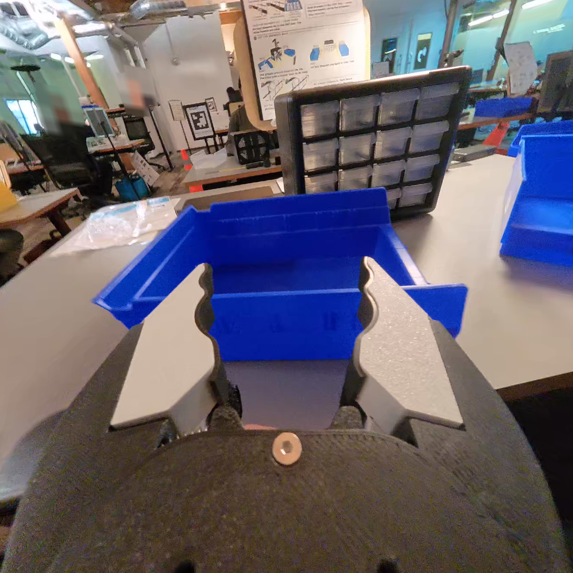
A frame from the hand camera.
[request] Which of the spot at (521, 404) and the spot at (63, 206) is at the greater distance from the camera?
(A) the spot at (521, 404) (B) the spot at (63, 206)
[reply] (B)
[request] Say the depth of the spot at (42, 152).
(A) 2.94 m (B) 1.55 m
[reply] (A)
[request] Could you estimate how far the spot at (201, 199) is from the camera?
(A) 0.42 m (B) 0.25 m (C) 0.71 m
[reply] (C)
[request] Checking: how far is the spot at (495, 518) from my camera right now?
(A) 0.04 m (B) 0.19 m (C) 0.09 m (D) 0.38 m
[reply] (A)
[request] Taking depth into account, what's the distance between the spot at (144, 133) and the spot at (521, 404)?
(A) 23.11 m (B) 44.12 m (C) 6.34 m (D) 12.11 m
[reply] (C)
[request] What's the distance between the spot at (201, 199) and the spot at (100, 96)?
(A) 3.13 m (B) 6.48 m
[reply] (B)
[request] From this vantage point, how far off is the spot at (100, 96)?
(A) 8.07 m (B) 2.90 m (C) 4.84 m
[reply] (C)
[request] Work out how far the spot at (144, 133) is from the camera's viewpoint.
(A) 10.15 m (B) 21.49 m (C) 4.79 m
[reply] (C)
